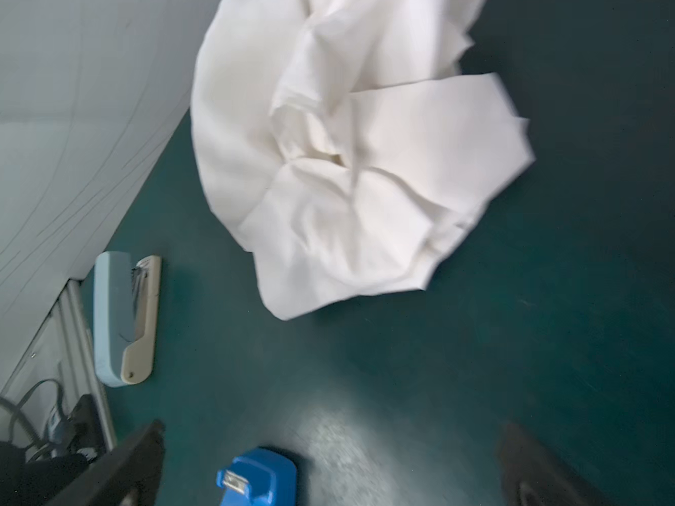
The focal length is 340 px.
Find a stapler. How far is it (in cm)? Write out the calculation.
Pixel: (126, 316)
Endpoints: (119, 387), (128, 253)
Size in pixels = √((128 - 119)² + (387 - 253)²) = 134 px
Real size ≈ 16.4 cm
Distance from the camera = focal length × real size / size in pixels = 340 × 16.4 / 134 = 41.6 cm
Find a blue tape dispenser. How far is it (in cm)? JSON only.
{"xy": [252, 496], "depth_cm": 25.1}
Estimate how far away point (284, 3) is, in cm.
22.8
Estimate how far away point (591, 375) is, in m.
0.20
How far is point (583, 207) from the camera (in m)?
0.21
